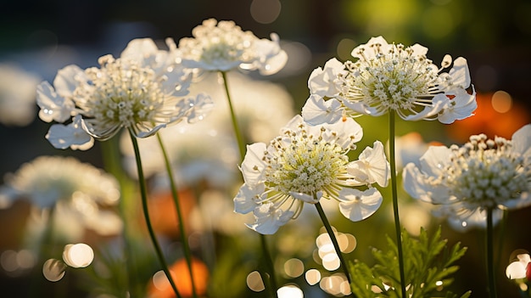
Input: Can you measure the flower cluster at (119, 97) to the flower petal at (69, 136)? (in centimetres) Just the number.
Output: 2.3
Input: Can you measure the point at (317, 142) to the thin stem at (233, 117)? (in centimetres) Just the number.
Output: 5.6
Input: Can you measure the point at (178, 76) to the point at (148, 49)? (in centimetres) Just the number.
Output: 2.8
